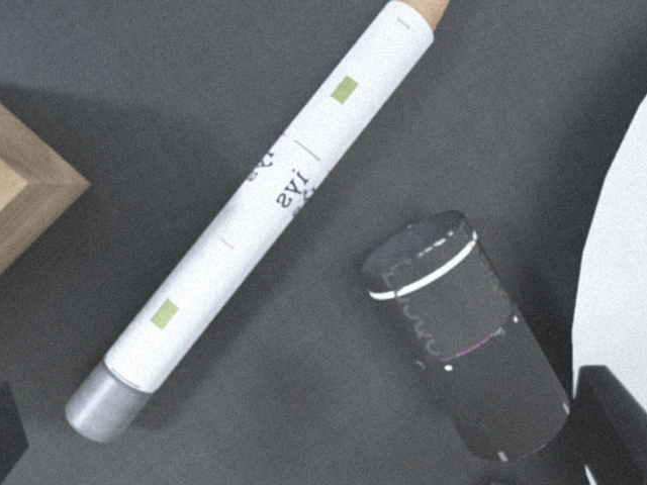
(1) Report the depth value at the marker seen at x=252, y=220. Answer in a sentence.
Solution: The marker seen at x=252, y=220 is at a depth of 11.5 cm.
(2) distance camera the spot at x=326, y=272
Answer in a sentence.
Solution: The distance between the lens and the spot at x=326, y=272 is 13.1 cm.
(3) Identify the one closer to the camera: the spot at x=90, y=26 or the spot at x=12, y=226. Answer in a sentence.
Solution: Comparing the spot at x=90, y=26 with the spot at x=12, y=226, the nearer to the camera is the spot at x=12, y=226.
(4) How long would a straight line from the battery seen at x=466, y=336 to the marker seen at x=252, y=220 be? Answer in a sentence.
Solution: The segment joining the battery seen at x=466, y=336 and the marker seen at x=252, y=220 has a length of 4.9 cm.
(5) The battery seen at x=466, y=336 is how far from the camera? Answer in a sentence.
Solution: Relative to the camera, the battery seen at x=466, y=336 sits at a depth of 11.2 cm.
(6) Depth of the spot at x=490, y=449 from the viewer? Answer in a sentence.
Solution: The z-distance from the camera to the spot at x=490, y=449 is 12.0 cm.
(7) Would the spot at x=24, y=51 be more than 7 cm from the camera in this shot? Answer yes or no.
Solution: Yes.
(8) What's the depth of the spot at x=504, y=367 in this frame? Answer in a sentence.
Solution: Relative to the camera, the spot at x=504, y=367 sits at a depth of 11.4 cm.
